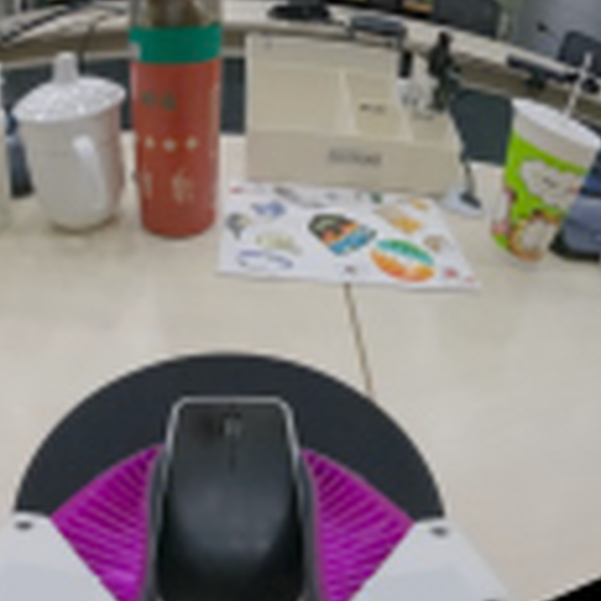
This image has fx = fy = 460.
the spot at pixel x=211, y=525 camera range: 12.0 centimetres.
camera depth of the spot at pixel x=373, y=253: 37.3 centimetres.
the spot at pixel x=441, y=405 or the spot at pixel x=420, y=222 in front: The spot at pixel x=441, y=405.
